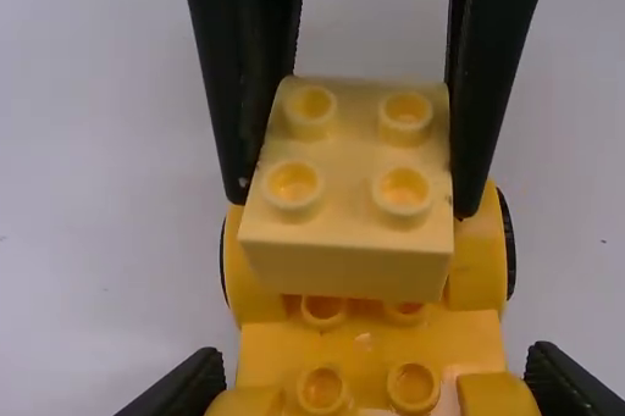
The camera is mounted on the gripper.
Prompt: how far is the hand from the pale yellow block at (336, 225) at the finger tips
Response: The fingertips are 0.039 m from the pale yellow block at (336, 225).

